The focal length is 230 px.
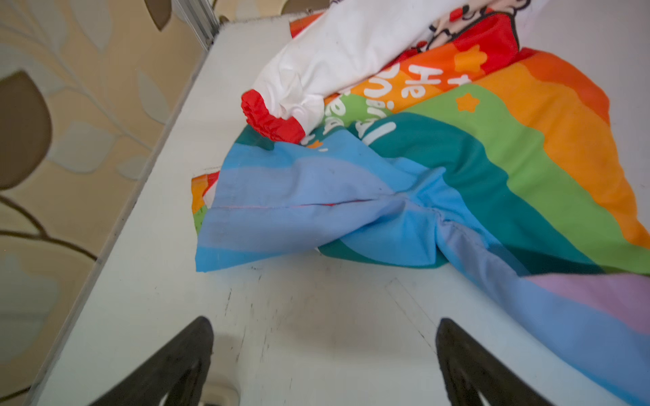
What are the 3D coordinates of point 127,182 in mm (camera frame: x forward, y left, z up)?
(316, 274, 25)

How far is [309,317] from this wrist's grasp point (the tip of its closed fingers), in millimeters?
97

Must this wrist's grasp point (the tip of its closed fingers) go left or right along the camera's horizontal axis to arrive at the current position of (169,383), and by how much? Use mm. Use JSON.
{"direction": "left", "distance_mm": 49}

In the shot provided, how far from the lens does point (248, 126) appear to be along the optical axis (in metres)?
0.26

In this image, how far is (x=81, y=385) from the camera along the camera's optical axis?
0.19 meters

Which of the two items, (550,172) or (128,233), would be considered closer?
(550,172)

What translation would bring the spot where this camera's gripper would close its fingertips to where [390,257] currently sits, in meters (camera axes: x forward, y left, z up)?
(0.073, -0.049, 0.012)

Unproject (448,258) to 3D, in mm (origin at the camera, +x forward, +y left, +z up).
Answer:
(162, -89, -38)

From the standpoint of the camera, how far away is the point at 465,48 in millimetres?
194

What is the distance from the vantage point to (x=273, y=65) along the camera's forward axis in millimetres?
251

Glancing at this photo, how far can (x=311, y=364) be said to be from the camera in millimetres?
170

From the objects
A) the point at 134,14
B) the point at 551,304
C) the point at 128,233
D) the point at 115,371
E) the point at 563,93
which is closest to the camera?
the point at 551,304

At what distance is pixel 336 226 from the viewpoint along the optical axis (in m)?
0.17

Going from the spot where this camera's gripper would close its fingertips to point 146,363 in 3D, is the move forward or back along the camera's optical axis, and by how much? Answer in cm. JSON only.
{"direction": "back", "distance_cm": 2.4}

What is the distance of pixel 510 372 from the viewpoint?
6.5 centimetres

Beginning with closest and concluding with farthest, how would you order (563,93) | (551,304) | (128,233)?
(551,304) < (563,93) < (128,233)

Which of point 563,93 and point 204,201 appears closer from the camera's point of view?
point 563,93

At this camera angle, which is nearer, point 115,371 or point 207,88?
point 115,371

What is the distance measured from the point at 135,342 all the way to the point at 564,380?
321 millimetres

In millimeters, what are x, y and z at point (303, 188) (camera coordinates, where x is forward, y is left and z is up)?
(186, 17, 10)

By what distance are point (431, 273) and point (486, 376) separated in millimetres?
123

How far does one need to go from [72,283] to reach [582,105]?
0.50m

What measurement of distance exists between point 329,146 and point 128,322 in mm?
234

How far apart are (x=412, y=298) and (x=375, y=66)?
20.3cm

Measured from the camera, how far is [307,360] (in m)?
0.17

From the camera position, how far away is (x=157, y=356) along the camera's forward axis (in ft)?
0.24

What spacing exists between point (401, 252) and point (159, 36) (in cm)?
45.8
